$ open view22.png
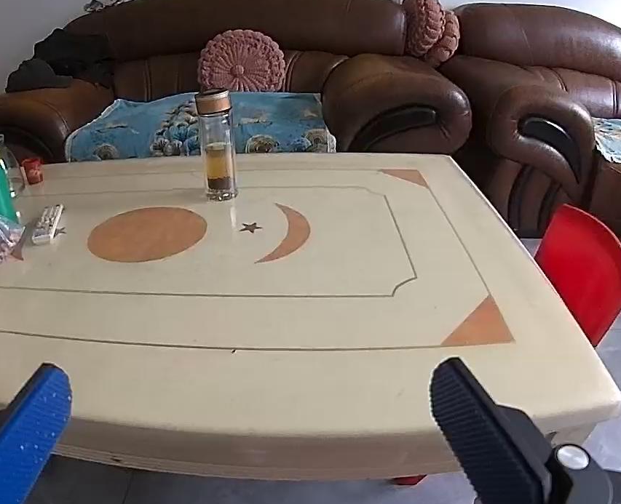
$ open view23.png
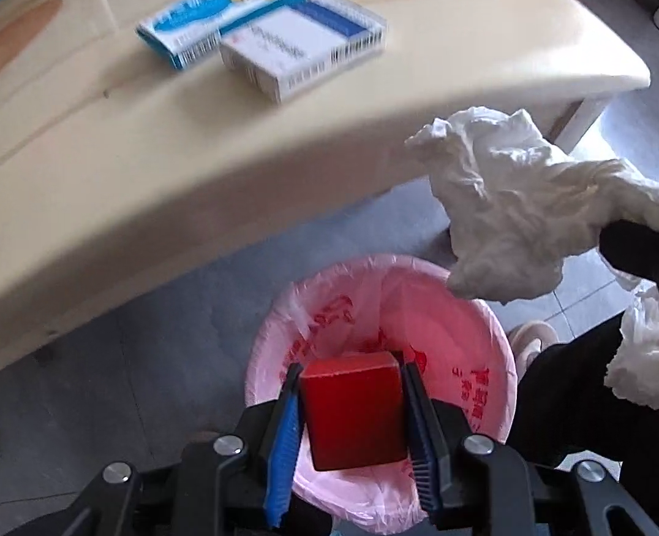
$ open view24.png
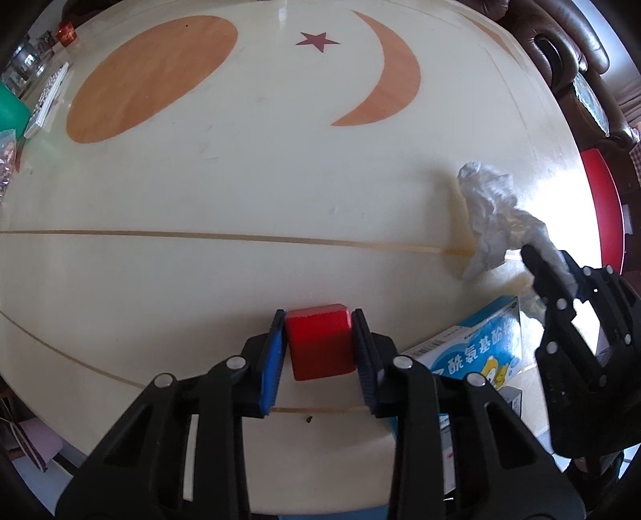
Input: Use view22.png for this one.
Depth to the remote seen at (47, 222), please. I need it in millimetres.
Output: Depth: 715 millimetres.
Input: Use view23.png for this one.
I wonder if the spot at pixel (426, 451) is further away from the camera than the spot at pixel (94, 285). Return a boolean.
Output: false
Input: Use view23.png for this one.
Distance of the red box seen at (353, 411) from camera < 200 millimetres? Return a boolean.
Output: true
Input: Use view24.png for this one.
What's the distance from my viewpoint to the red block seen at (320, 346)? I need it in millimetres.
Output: 101 millimetres from the camera.
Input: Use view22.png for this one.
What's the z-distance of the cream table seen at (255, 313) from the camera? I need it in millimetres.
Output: Maybe 550 millimetres.
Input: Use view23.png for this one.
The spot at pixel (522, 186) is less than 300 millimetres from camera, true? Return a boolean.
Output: true
